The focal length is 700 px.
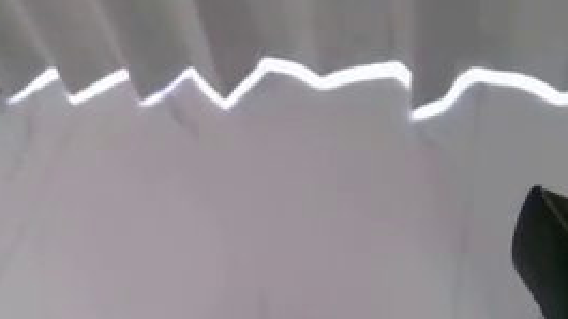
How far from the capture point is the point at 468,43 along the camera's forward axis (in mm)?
1237

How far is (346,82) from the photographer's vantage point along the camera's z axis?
1365 mm

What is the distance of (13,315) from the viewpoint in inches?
44.55

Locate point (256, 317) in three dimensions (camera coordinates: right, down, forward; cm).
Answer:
(-4.6, 25.5, 108.5)

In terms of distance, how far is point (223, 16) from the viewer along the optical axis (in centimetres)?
126.1

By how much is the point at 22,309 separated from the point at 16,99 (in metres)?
0.54

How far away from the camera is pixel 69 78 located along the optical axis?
1434mm

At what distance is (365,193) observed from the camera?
1.21 m

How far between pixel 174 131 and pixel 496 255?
63.7cm

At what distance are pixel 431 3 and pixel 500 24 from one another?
127 millimetres

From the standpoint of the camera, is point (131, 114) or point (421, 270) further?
point (131, 114)

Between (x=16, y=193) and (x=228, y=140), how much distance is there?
43.2cm

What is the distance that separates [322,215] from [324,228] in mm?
28

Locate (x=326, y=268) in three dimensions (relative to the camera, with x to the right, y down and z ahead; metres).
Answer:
(0.067, 0.181, 1.127)

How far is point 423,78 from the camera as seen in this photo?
4.123 feet

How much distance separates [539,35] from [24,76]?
100.1 cm

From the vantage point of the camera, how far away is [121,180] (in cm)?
129.9

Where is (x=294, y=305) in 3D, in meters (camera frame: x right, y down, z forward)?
(0.015, 0.234, 1.091)

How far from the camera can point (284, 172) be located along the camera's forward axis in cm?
126.1
